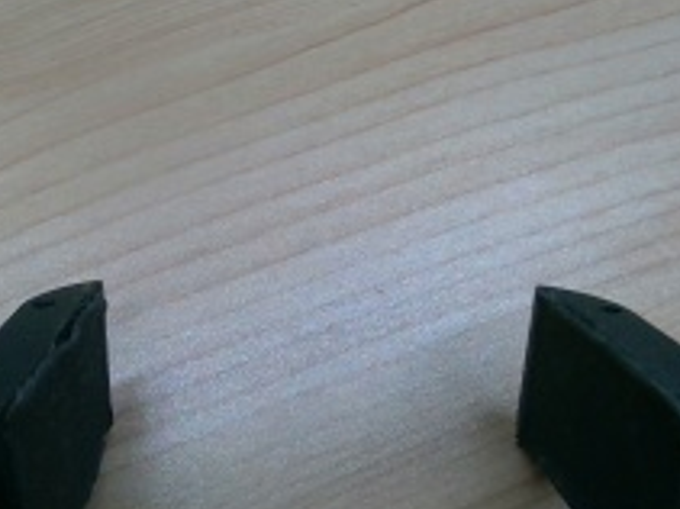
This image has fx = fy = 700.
Pixel (349, 365) sits 11 cm from the camera.
Pixel (488, 507) sits 10 cm from the camera.
Pixel (365, 43) sits 15 cm from the camera.
Pixel (630, 72) sits 16 cm from the camera.
Pixel (246, 156) sits 13 cm from the camera.
Pixel (259, 1) sits 16 cm from the camera.
In camera coordinates, pixel (610, 49) has a depth of 16 cm.
Measured in 3D, the distance from pixel (630, 72) to pixel (365, 43) is 5 cm.
